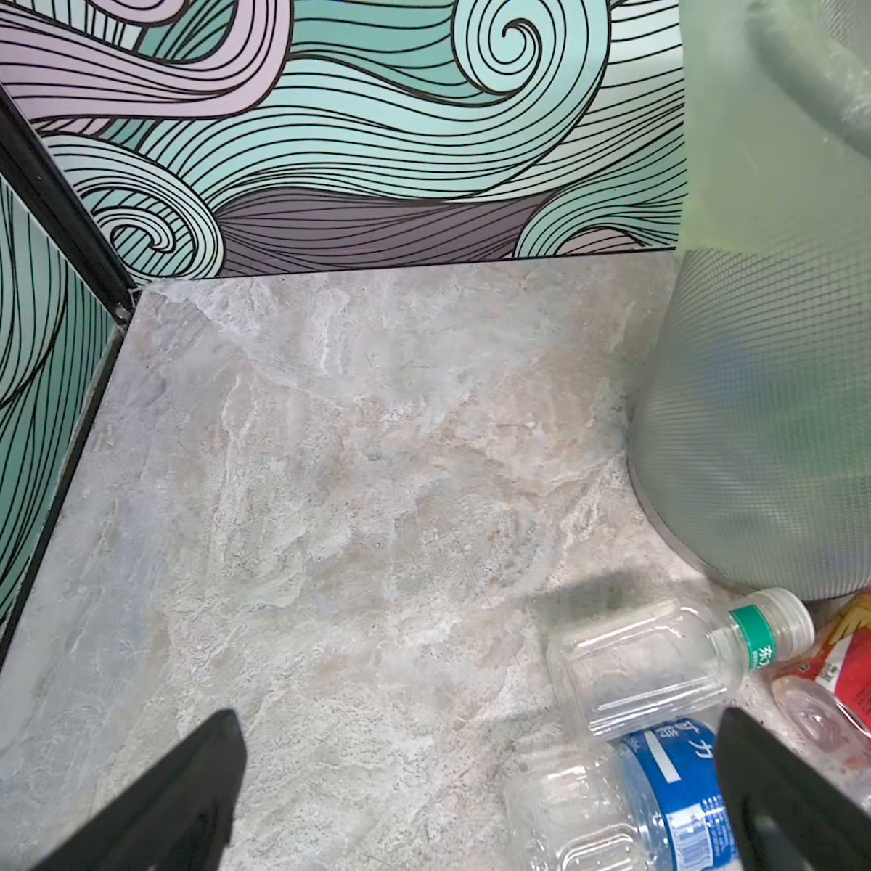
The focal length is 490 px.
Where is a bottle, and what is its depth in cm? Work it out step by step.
Position in the image: (657, 681)
Edges: (556, 693), (811, 618)
Size in the image = √((811 − 556)² + (693 − 618)²) = 266 px
Actual size ≈ 16.3 cm
Distance from the camera = focal length × actual size / size in the image = 490 × 16.3 / 266 = 30.0 cm
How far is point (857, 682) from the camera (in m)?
0.272
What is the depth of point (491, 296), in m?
0.507
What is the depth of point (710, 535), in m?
0.332
